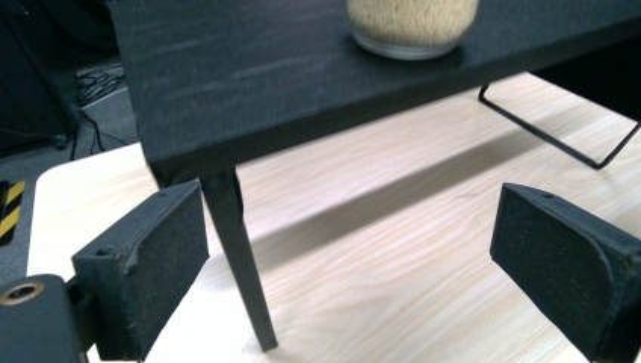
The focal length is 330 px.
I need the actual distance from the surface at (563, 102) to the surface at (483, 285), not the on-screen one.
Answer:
16.1 inches.
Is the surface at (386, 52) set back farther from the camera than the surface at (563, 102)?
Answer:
No.
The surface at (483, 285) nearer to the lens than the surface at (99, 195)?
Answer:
Yes.
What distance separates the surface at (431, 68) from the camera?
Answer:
6.3 inches.
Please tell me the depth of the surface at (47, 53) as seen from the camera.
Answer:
57.2 inches.
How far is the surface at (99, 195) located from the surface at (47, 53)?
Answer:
61.3 inches.
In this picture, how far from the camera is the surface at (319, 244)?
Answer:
12.8 inches.
